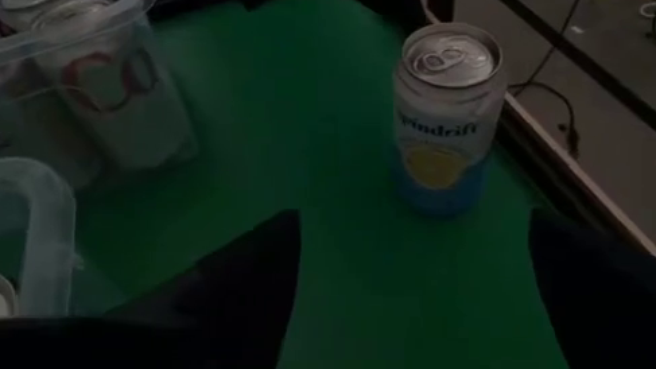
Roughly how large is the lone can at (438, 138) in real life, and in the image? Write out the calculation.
True size ~ 12.9 cm
Edge pixels: (424, 211), (461, 24)
Size in the image = sqrt((461 - 424)**2 + (211 - 24)**2) = 191 px
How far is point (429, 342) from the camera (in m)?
0.264
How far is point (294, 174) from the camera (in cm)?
35.2
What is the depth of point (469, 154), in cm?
26.5
